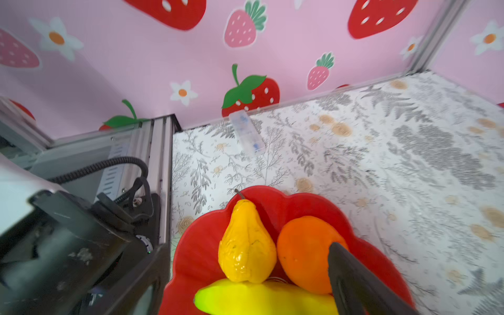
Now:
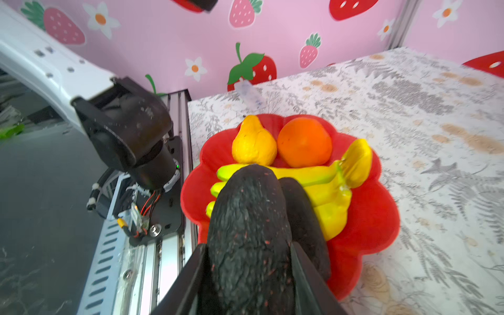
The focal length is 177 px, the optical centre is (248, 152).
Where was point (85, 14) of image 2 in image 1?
[34, 32]
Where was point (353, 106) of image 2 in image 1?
[371, 163]
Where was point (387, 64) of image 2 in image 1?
[411, 98]
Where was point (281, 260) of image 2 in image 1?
moved
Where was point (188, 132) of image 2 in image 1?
[169, 186]
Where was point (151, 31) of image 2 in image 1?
[125, 52]
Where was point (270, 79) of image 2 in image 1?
[272, 102]
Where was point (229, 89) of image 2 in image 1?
[223, 114]
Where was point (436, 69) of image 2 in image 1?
[470, 111]
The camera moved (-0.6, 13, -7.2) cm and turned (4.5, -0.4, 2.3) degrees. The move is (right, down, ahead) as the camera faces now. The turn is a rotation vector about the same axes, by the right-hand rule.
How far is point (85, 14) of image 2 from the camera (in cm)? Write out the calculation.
In image 1: (34, 32)
Lens distortion: small, but non-square pixels can throw off triangulation
Depth by eye ≈ 37.5 cm
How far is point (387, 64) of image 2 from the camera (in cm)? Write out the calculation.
In image 1: (411, 98)
Lens distortion: small, but non-square pixels can throw off triangulation
Depth by eye ≈ 50.1 cm
